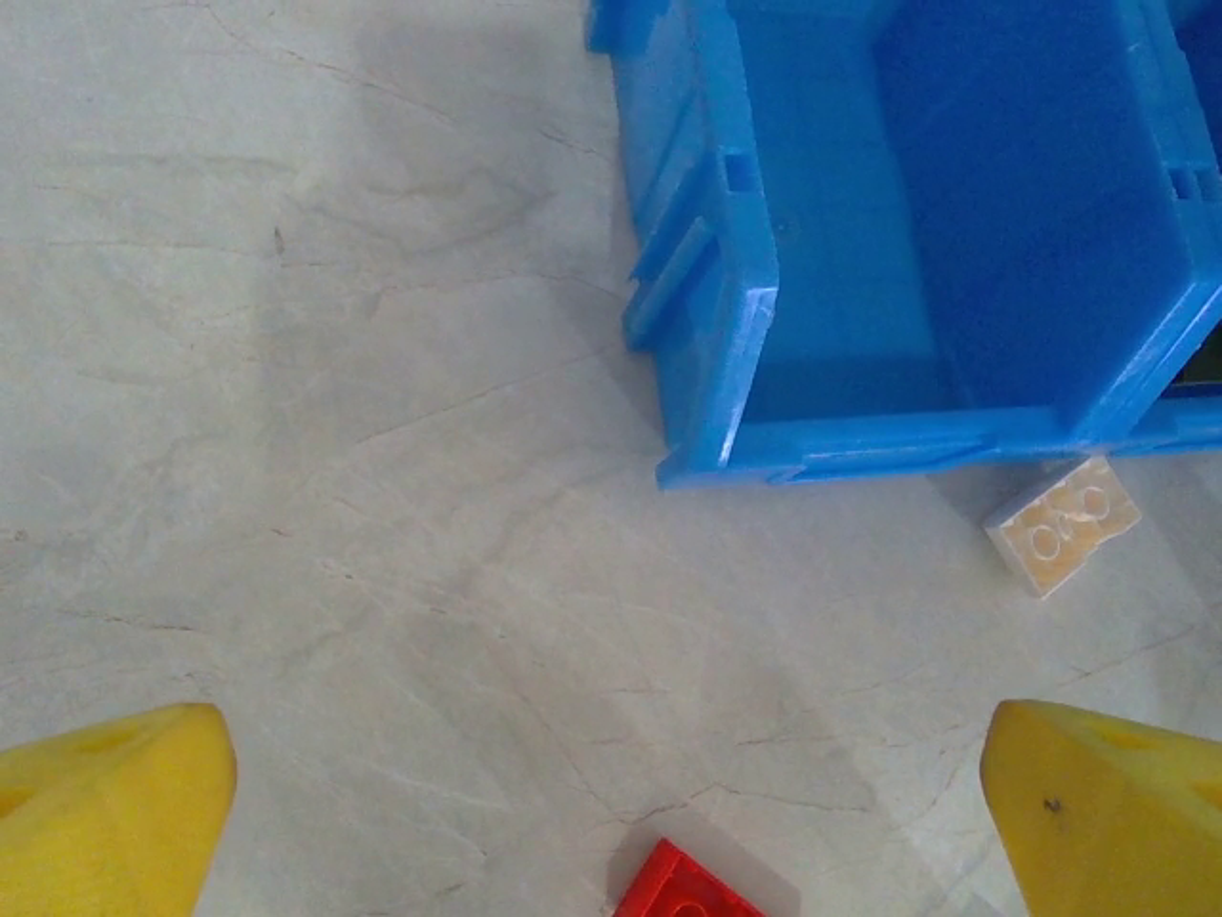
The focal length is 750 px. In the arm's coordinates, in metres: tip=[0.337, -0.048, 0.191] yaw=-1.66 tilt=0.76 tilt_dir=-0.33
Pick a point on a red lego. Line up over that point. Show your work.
Red lego: at (673, 887)
Going straight down, the gripper lands at: (490, 701)
Error right in the image: about 0.058 m
Error up in the image: about -0.058 m
Image right, in the arm's axes = (cos(yaw), sin(yaw)) = (cos(-1.66), sin(-1.66)) = (-0.089, -0.996)
Image up, in the arm's axes = (-sin(yaw), cos(yaw)) = (0.996, -0.089)
Move = error right * image right + error up * image up = 0.058 * (-0.089, -0.996) + (-0.058) * (0.996, -0.089) = (-0.063, -0.053) m
New position = tip + move = (0.337, -0.048) + (-0.063, -0.053) = (0.274, -0.101) m
Length of the move = sqrt((-0.063)^2 + (-0.053)^2) = 0.082 m
Lined up to begin with (within 0.02 m)? 0.082 >= 0.02, so no
